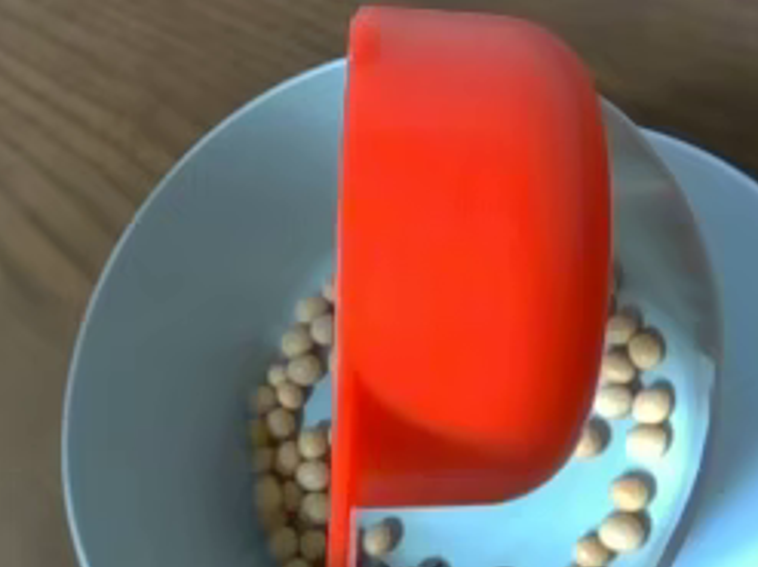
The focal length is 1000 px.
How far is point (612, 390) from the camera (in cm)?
17.7
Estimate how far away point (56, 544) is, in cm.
29.2
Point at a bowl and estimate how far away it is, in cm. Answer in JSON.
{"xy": [219, 258], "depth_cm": 20.5}
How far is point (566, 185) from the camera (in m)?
0.098
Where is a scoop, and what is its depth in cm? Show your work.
Location: (471, 167)
Edge pixels: (337, 334), (601, 344)
Size in pixels = sqrt((601 - 337)^2 + (344 - 334)^2) = 264 px
Physical size ≈ 2.7 cm
Distance = focal length * physical size / size in pixels = 1000 * 2.7 / 264 = 10.2 cm
